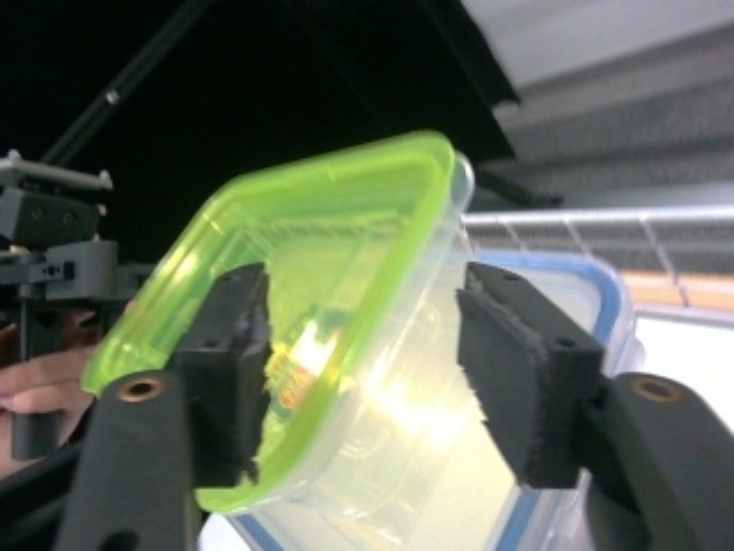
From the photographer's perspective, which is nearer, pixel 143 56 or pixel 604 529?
pixel 604 529

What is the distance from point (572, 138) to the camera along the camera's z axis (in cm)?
165.6

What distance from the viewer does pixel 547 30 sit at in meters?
1.708

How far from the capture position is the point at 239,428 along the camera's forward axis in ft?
0.240

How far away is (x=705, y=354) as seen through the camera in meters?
0.183

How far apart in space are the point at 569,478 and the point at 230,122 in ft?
4.043

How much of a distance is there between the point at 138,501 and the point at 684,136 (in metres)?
1.629

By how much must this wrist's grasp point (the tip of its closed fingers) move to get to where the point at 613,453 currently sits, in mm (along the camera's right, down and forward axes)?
(34, 17, -44)

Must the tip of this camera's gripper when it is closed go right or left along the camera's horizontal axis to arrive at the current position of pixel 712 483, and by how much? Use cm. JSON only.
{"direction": "right", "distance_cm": 3.8}

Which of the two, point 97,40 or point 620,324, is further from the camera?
point 97,40

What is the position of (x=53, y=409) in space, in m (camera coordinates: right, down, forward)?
(-0.170, 0.073, 0.256)

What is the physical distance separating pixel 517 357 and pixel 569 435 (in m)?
0.013

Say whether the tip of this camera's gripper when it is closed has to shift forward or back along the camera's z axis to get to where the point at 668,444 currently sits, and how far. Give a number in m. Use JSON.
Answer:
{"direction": "back", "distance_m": 0.051}

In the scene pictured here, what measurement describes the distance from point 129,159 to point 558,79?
155.2cm

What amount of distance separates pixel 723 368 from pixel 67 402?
29.9 cm

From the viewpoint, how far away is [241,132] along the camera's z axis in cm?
120.5

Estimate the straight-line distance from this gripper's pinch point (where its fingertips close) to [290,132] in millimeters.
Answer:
1246

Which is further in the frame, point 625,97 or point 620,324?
point 625,97

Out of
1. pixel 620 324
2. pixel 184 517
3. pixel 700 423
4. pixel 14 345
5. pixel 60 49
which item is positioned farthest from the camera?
pixel 60 49

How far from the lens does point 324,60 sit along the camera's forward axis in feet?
4.227

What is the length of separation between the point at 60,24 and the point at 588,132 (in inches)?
58.00

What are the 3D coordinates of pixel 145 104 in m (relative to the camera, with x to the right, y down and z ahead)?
(-0.491, -0.380, 1.062)

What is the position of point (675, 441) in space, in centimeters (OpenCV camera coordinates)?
(3.6, 2.0, 6.2)

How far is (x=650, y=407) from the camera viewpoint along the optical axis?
0.068m

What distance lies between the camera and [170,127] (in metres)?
1.101

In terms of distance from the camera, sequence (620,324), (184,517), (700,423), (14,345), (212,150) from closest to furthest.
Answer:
(184,517) → (700,423) → (620,324) → (14,345) → (212,150)

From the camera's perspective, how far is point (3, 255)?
0.245 metres
